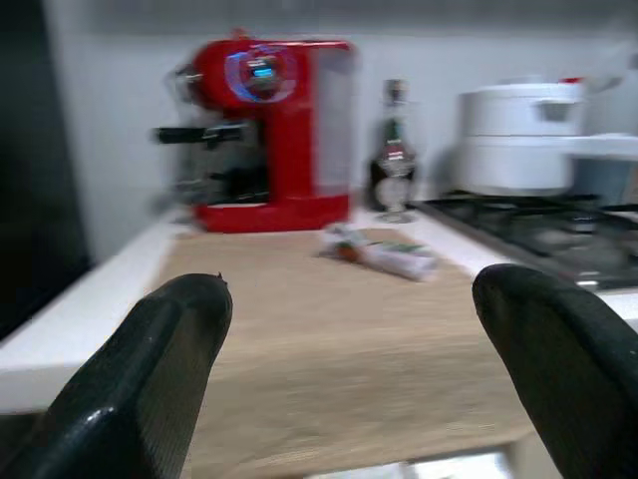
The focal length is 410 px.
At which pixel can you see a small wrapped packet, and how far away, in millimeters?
(379, 253), 402 millimeters

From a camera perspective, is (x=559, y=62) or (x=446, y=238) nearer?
(x=446, y=238)

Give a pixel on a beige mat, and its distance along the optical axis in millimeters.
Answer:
(329, 329), 296 millimeters

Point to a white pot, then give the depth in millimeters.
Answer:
[519, 130], 576 millimeters

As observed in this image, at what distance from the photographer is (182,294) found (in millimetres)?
79

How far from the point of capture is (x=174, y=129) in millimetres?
596

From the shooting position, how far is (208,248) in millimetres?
491

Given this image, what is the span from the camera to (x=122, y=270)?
1.405ft

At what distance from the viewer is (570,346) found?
6.7 centimetres

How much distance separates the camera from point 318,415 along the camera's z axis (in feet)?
0.880

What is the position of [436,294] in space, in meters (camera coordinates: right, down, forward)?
(0.102, 0.049, 0.352)

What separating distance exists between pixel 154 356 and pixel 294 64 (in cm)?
51.3

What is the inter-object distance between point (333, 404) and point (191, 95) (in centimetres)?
44.9

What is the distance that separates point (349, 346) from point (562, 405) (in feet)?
0.697

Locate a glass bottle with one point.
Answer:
(396, 141)

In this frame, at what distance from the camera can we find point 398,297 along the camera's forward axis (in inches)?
13.62

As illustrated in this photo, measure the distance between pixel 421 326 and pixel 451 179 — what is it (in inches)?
22.54

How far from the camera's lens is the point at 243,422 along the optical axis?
260 millimetres

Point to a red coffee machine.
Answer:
(264,131)

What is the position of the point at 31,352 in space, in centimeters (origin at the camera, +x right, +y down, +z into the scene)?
(-19.4, 7.7, 27.0)

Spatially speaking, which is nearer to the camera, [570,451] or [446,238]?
[570,451]
